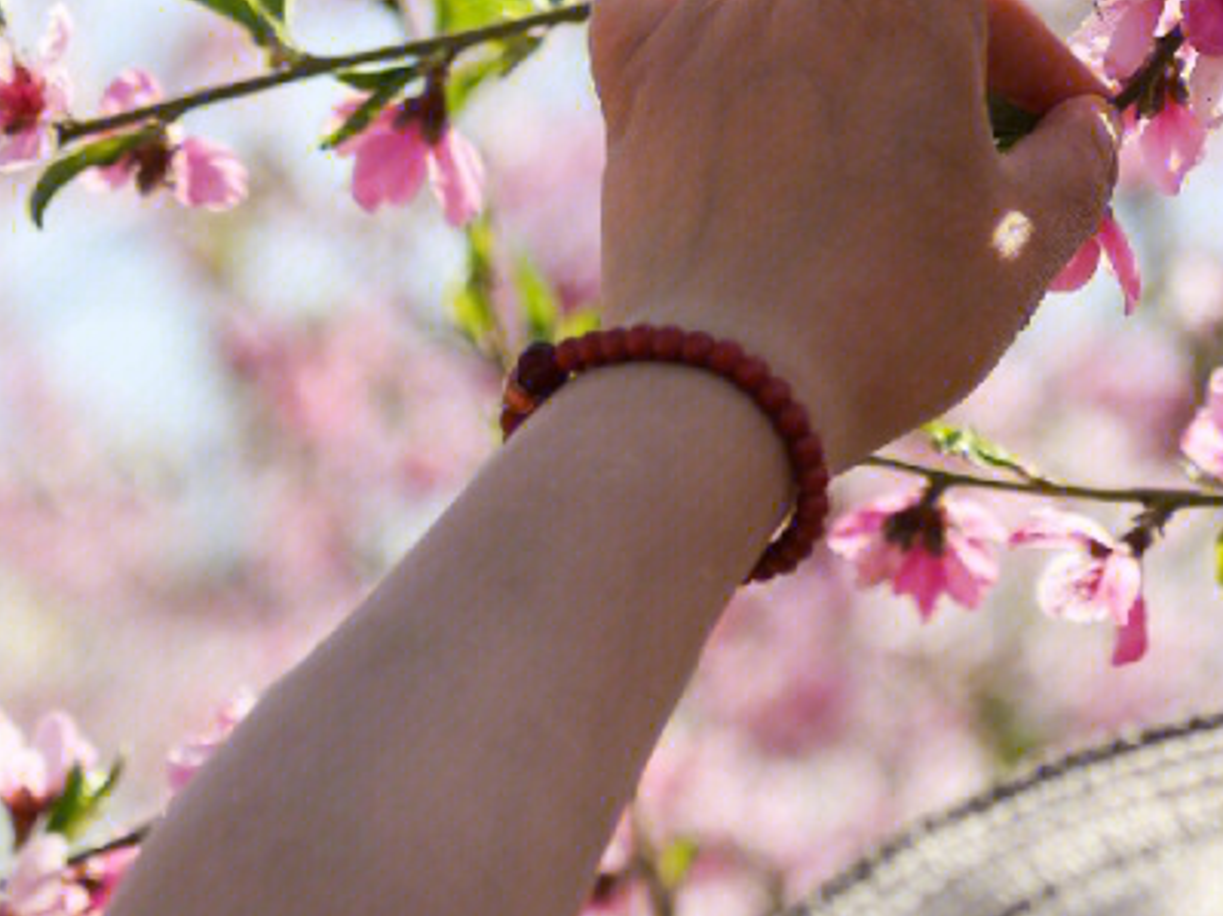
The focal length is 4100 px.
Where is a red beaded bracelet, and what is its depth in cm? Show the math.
Pixel: (706, 356)
Endpoints: (531, 344), (826, 482)
Size in pixels = sqrt((826 - 531)**2 + (482 - 344)**2) = 326 px
True size ~ 5.8 cm
Distance from the camera = focal length * true size / size in pixels = 4100 * 5.8 / 326 = 72.9 cm
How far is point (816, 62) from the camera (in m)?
0.772
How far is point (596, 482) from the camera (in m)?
0.701
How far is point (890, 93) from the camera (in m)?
0.770
